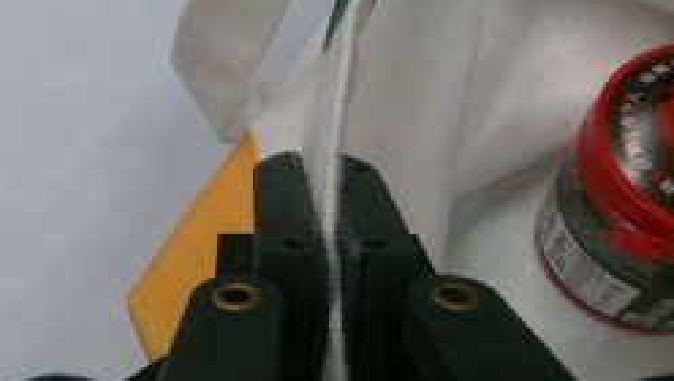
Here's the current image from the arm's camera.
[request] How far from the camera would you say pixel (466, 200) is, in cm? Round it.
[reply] 24 centimeters.
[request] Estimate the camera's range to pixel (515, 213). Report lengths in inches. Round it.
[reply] 9 inches.
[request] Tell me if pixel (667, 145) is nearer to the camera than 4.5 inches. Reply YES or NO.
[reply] NO.
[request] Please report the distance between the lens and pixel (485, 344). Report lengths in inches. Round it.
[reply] 3 inches.
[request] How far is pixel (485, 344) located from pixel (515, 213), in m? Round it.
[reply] 0.17 meters.
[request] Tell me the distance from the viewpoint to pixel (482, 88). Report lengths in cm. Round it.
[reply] 22 centimeters.
